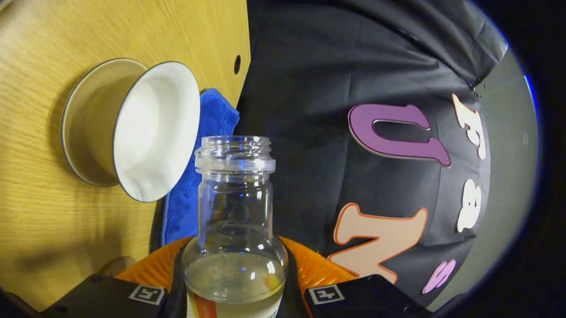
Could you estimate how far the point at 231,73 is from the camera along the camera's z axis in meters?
0.409

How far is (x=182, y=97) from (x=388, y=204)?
49.7 cm

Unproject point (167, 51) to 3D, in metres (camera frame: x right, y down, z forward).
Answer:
(-0.126, -0.143, 0.169)

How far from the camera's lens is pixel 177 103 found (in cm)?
13.0

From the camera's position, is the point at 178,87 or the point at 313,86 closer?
the point at 178,87

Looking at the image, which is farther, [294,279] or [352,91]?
[352,91]

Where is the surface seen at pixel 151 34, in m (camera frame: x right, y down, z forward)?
(-0.127, -0.149, 0.134)

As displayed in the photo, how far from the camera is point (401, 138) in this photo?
1.605 feet

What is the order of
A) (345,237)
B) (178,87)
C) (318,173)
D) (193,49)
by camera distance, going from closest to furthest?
(178,87) < (193,49) < (345,237) < (318,173)

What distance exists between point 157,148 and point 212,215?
8.0 cm

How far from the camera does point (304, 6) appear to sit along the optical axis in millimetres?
445

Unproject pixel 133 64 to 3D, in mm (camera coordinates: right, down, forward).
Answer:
(-109, -83, 104)

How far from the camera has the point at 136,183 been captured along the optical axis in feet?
0.309

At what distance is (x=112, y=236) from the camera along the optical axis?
0.413 ft

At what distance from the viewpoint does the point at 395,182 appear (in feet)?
1.508

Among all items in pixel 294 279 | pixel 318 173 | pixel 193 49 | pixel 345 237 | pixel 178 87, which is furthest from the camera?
pixel 318 173

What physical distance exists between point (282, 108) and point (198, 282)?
1.652 ft

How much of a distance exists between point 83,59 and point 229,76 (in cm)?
35.9

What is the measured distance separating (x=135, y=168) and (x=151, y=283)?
0.267ft

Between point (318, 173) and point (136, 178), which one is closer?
point (136, 178)

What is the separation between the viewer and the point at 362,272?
0.380m

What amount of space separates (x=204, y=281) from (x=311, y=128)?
0.490 m

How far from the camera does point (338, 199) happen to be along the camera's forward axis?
0.449m
